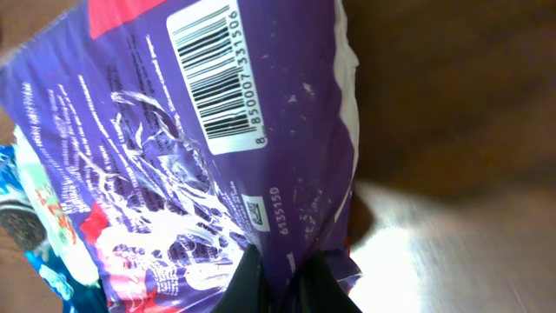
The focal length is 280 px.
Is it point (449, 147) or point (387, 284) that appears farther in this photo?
point (387, 284)

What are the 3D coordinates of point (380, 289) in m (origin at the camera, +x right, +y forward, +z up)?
(0.046, 0.122, -0.058)

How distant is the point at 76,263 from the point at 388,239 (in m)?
0.202

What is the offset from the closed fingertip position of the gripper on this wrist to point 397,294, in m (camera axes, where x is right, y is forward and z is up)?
(0.052, 0.024, -0.024)

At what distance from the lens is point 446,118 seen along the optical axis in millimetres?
97

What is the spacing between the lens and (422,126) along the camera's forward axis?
0.101 meters

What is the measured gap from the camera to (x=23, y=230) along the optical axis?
205mm

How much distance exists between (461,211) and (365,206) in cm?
3.4

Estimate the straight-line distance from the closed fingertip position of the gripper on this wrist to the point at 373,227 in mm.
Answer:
47

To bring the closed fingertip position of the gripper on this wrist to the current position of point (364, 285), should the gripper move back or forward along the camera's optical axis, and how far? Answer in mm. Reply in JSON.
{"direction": "forward", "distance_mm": 31}

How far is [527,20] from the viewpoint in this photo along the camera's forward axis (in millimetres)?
83

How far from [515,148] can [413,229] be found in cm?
4.4

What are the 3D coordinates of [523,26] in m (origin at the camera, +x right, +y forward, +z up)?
(0.074, 0.083, 0.038)

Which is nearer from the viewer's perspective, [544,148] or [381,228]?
[544,148]

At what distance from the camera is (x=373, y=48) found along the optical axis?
10.3 centimetres

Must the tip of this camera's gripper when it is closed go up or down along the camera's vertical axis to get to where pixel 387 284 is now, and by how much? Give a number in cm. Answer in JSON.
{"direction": "down", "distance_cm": 2.1}

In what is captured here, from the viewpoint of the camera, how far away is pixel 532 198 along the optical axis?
9.1cm

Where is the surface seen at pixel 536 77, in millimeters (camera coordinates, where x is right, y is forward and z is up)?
(79, 85, 23)

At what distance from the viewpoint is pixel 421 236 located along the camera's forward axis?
11.0cm

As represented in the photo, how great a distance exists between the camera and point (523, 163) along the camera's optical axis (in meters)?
0.090

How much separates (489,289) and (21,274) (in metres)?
0.424

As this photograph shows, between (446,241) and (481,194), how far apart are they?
22 millimetres

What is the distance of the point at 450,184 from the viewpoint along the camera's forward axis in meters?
0.101

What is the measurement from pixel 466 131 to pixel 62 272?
10.10 inches
